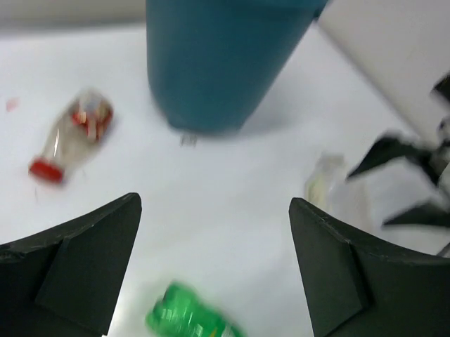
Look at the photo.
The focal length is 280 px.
> What is the current distance between the fingertips and the green bottle in centimetres?
21.0 cm.
> What is the distance that the fingertips are from the teal bin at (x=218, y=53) in centimetres?
23.5 cm.
